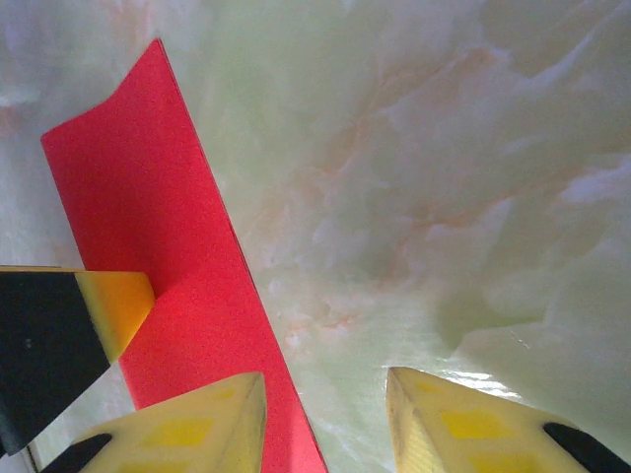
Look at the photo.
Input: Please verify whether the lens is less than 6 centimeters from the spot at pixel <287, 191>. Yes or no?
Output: No.
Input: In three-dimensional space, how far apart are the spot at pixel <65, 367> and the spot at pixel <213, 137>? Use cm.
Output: 9.3
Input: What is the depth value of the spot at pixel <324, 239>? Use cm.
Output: 11.7
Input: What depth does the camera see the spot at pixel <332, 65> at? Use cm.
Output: 10.2
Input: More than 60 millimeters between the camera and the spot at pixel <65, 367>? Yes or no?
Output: Yes.
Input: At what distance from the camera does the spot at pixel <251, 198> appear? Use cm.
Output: 13.1
